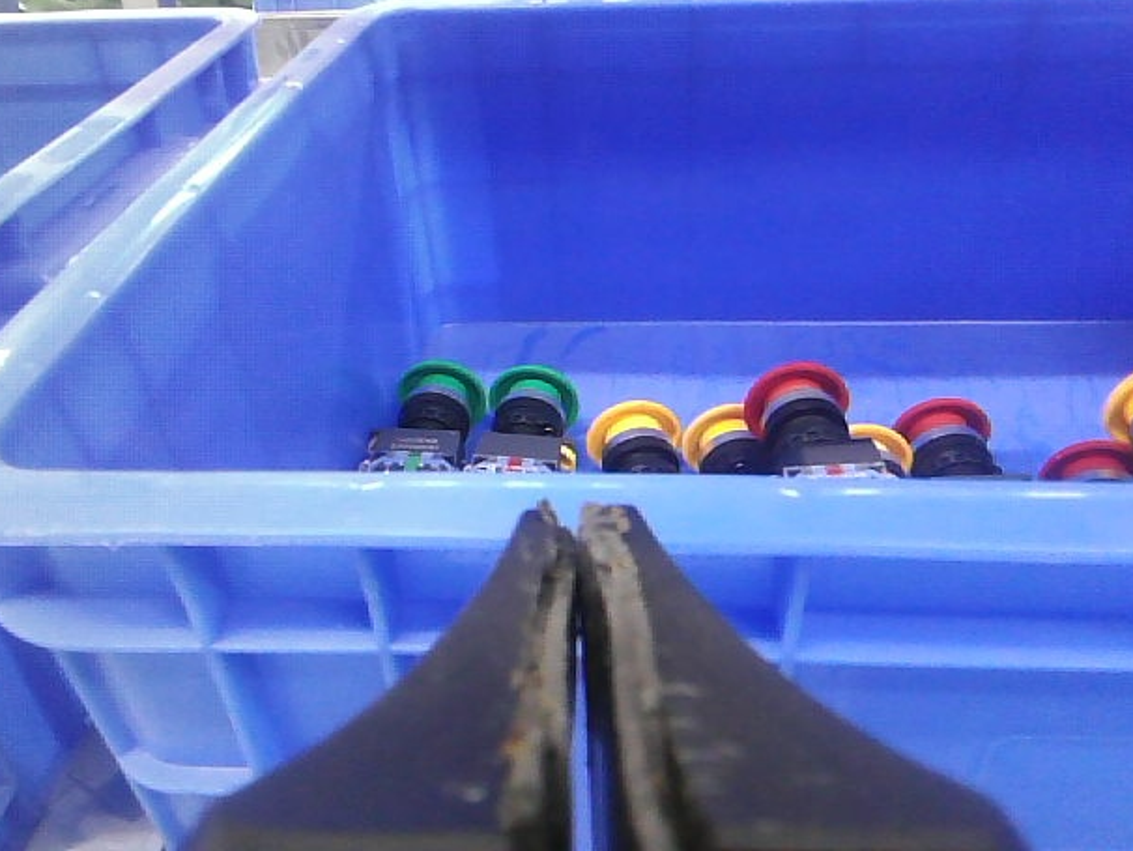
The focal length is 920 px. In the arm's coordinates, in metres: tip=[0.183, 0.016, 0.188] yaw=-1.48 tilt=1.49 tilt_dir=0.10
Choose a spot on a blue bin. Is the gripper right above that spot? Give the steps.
Blue bin: at (219, 288)
Going straight down, the gripper lands at: (569, 627)
Gap right in the image ≈ -0.092 m
Gap up in the image ≈ 0.139 m
Image right, in the arm's axes = (cos(yaw), sin(yaw)) = (cos(-1.48), sin(-1.48)) = (0.091, -0.996)
Image up, in the arm's axes = (-sin(yaw), cos(yaw)) = (0.996, 0.091)
Move = gap right * image right + gap up * image up = -0.092 * (0.091, -0.996) + 0.139 * (0.996, 0.091) = (0.130, 0.104) m
Goal = tip + move = (0.183, 0.016) + (0.130, 0.104) = (0.313, 0.120) m
Distance to move = sqrt(0.130^2 + 0.104^2) = 0.166 m
Lined up (within 0.02 m)? 0.166 >= 0.02, so no
